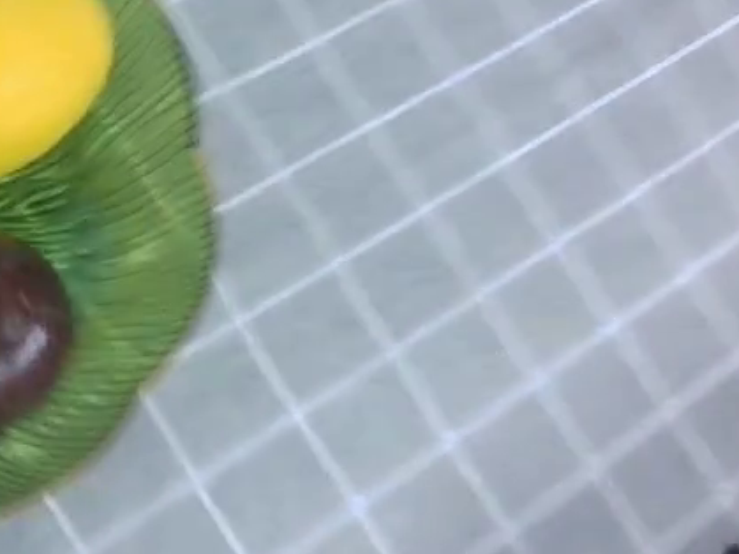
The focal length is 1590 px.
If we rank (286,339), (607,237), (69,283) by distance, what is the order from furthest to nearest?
(607,237), (286,339), (69,283)

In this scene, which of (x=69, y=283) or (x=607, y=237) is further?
(x=607, y=237)

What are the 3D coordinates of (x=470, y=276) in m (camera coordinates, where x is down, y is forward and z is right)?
(0.000, 0.647, 0.040)

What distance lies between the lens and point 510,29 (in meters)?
0.71

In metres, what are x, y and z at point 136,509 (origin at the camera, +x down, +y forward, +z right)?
(0.079, 0.536, -0.079)

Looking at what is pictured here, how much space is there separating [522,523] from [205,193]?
181mm

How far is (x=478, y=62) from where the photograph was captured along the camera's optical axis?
27.27 inches

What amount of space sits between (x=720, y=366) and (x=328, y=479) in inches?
7.92

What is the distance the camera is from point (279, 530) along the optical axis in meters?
0.56

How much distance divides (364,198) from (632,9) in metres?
0.19

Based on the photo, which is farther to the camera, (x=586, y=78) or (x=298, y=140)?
(x=586, y=78)

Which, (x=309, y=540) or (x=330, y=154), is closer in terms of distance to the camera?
(x=309, y=540)

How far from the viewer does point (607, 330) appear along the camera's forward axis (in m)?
0.67

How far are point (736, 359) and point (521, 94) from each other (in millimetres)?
144

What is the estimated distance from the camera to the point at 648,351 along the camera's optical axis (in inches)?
26.73

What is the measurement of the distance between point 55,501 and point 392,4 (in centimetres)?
27.3

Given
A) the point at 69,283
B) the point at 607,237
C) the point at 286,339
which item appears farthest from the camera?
the point at 607,237

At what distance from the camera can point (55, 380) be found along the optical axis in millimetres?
493

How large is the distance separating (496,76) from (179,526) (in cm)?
25.9

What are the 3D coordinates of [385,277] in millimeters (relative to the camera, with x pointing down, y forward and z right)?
(0, 625, 6)

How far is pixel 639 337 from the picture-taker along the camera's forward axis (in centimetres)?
67.9

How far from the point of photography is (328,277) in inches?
24.09

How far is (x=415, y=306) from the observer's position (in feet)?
2.06
